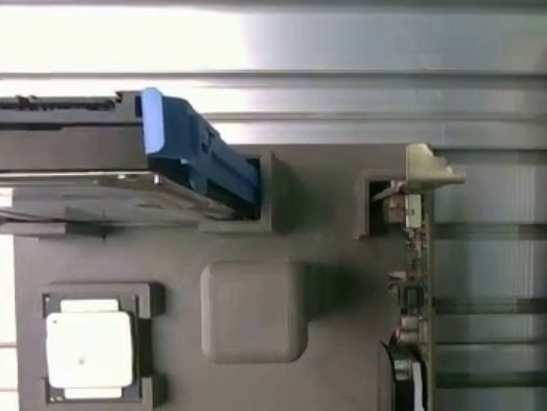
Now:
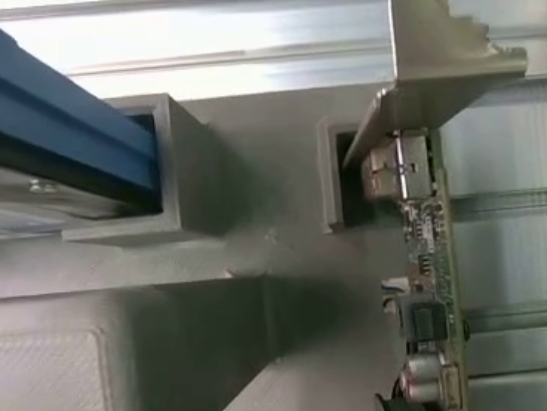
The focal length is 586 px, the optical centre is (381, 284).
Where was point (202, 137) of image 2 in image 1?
[283, 171]
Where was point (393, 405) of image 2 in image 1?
[390, 348]
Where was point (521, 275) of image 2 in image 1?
[481, 278]
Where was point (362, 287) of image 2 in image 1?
[375, 276]
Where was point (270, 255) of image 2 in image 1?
[317, 250]
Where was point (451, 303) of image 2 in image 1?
[427, 288]
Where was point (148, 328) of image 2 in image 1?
[300, 278]
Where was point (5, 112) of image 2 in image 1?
[218, 173]
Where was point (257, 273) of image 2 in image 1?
[307, 261]
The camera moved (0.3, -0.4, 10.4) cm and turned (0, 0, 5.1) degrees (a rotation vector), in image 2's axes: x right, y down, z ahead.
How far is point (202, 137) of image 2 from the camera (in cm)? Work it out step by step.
Same point in image 1: (283, 171)
Lens distortion: small
With the camera's turn undone = (283, 171) rotated by (0, 0, -5.1) degrees = (273, 180)
Disparity in x = 273 - 202 = 71 px
Pixels from centre = 273 - 381 = -108 px
Depth = (focal length * move right - pixels from centre * move ahead) / disparity = (586 * 0.3 - (-108) * 10.4) / 71 = (175.8 - (-1123.2)) / 71 = 1299 / 71 = 18.3 cm
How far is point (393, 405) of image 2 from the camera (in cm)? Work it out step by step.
Same point in image 1: (390, 348)
Lens distortion: small
With the camera's turn undone = (390, 348) rotated by (0, 0, -5.1) degrees = (396, 347)
Disparity in y = 347 - 405 = -58 px
Pixels from centre = 347 - 284 = 63 px
Depth = (focal length * move down - pixels from centre * move ahead) / disparity = (586 * (-0.4) - 63 * 10.4) / (-58) = (-234.4 - 655.2) / (-58) = -889.6 / (-58) = 15.3 cm
